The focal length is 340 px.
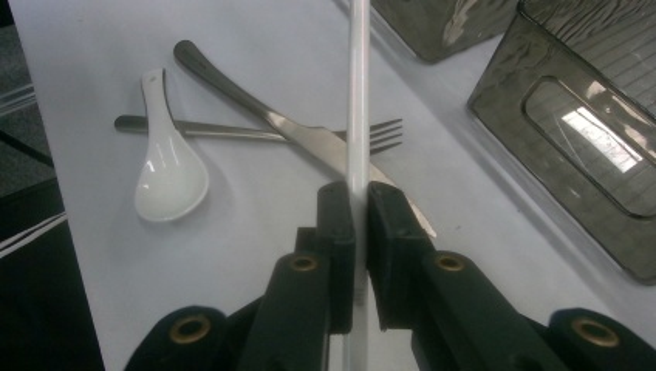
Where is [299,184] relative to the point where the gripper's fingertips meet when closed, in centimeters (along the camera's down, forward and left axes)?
(-0.7, 9.8, 2.6)

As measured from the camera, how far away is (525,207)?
204 mm

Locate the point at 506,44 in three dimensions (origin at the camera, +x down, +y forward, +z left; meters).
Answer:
(-0.078, 0.182, -0.098)

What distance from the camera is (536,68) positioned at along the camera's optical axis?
0.568 ft

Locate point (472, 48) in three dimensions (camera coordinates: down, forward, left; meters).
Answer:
(-0.107, 0.261, -0.113)

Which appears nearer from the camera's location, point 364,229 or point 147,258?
point 364,229

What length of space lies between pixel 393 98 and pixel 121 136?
189 mm

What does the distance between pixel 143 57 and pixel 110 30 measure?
0.045 metres

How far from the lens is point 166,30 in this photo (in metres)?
0.269

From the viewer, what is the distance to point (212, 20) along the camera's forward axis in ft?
0.899

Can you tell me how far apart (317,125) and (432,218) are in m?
0.096

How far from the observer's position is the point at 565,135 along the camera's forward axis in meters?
0.177

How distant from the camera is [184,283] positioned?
0.604 ft

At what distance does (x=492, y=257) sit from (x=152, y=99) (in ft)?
0.771

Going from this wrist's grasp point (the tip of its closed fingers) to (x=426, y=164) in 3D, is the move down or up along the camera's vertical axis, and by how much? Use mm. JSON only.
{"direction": "up", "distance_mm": 20}

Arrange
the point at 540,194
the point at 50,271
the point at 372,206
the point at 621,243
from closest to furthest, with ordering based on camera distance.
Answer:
the point at 372,206 → the point at 621,243 → the point at 540,194 → the point at 50,271

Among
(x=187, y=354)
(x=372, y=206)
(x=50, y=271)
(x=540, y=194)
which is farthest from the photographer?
(x=50, y=271)

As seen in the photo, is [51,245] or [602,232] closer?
[602,232]

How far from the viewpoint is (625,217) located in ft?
0.554

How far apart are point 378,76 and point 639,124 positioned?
153 millimetres

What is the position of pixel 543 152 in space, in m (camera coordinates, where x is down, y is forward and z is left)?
(-0.020, 0.195, -0.126)

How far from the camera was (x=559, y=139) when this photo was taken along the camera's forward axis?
0.181 meters

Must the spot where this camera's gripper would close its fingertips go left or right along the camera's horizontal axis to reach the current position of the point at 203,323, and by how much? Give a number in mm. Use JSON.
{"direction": "left", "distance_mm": 29}

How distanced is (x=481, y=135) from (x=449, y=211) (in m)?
0.063

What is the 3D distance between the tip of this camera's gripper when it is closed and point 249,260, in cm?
10.0

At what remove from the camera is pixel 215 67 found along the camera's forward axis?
24.9 cm

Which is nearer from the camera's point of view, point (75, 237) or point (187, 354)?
point (187, 354)
